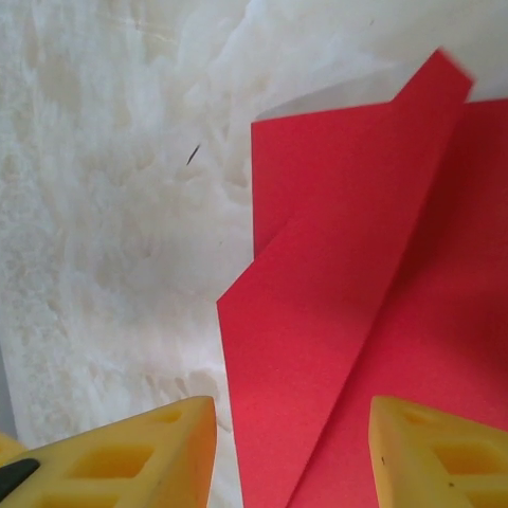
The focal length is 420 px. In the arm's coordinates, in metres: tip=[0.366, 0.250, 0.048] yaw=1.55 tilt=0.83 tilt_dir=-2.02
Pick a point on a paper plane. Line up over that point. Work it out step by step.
Paper plane: at (407, 307)
Spot straight below the gripper: (386, 367)
Offset right in the picture ≈ 0.006 m
Offset up in the picture ≈ 0.019 m
Picture right, in the arm's axes = (cos(yaw), sin(yaw)) = (cos(1.55), sin(1.55)) = (0.021, 1.000)
Picture up, in the arm's axes = (-sin(yaw), cos(yaw)) = (-1.000, 0.021)
Move = offset right × picture right + offset up × picture up = 0.006 × (0.021, 1.000) + 0.019 × (-1.000, 0.021) = (-0.019, 0.006) m
Goal = tip + move = (0.366, 0.250) + (-0.019, 0.006) = (0.347, 0.256) m
Length of the move = √((-0.019)² + 0.006²) = 0.01992 m
Already lined up (within 0.02 m)? 0.01992 < 0.02, so yes
